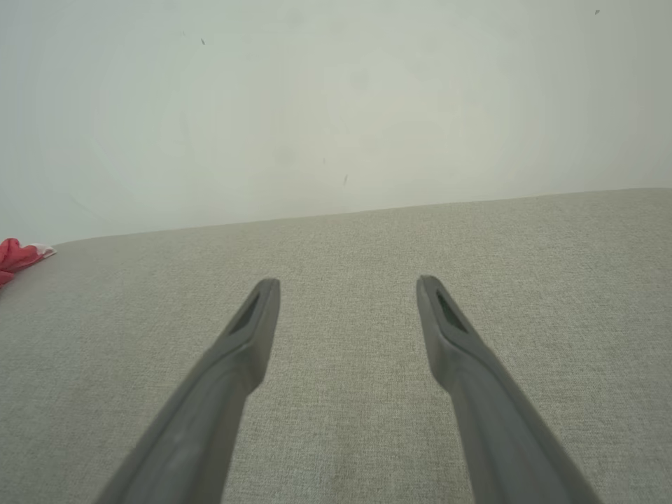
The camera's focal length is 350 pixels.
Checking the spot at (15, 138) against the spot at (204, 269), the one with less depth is the spot at (204, 269).
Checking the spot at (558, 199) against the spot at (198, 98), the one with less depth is the spot at (558, 199).
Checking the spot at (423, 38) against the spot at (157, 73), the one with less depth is the spot at (423, 38).
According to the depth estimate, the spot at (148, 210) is 29 inches from the camera.
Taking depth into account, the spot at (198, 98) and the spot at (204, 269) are 15 inches apart.
